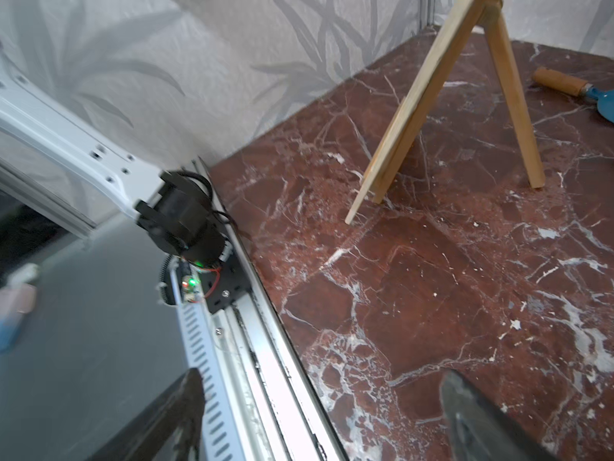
wooden easel visible? Return a boolean.
True

distance camera the spot at pixel (278, 329)
Measure in centimeters. Round it. Answer in a sentence.
It's roughly 35 cm from the lens.

